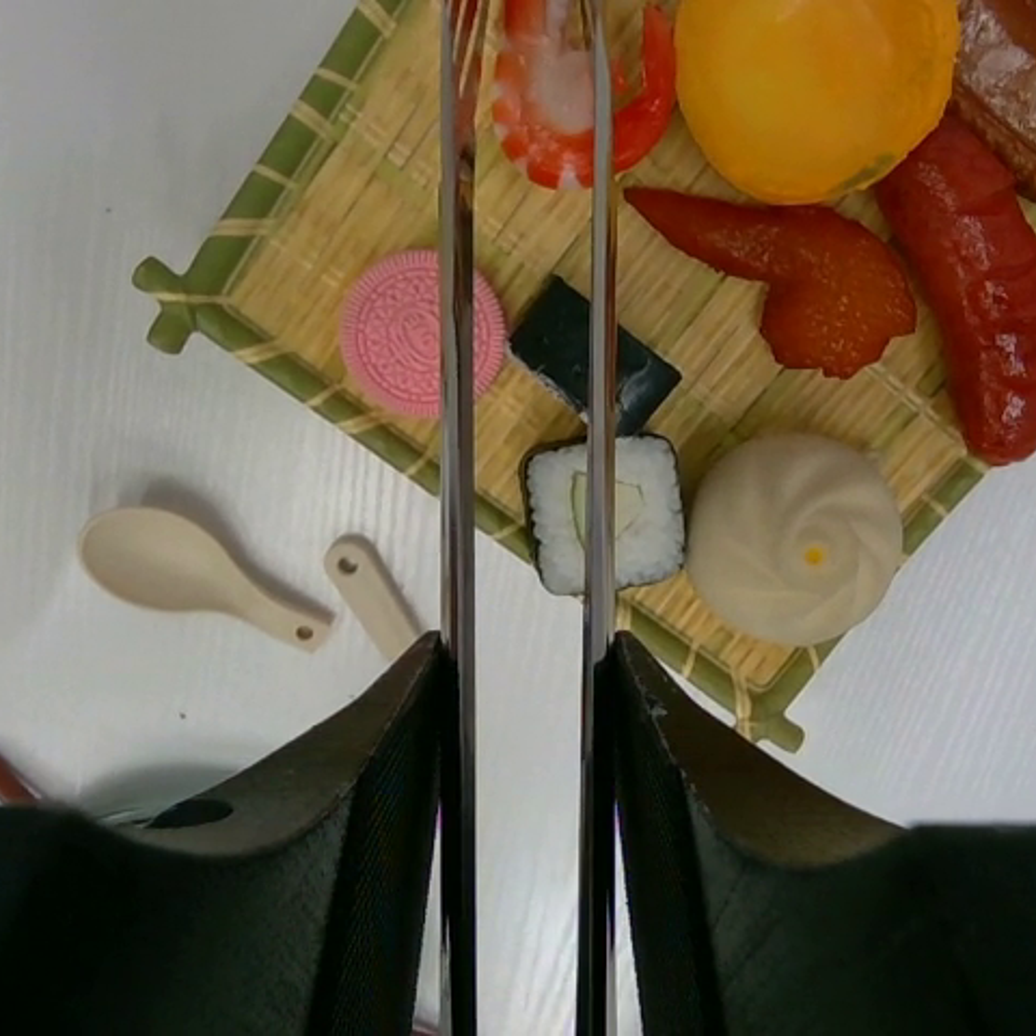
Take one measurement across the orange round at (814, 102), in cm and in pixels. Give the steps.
Real span ~ 6.1 cm
Edge pixels: (680, 102), (946, 102)
Apparent span = 946 - 680 = 266 px
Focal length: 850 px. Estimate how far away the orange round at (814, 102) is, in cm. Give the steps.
Distance from the camera = focal length * real span / apparent span = 850 * 6.1 / 266 = 19.5 cm
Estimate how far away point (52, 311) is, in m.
0.239
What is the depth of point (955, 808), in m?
0.293
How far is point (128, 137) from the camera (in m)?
0.226
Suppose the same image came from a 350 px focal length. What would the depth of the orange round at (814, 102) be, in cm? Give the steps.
Distance from the camera = focal length * real span / apparent span = 350 * 6.1 / 266 = 8.0 cm
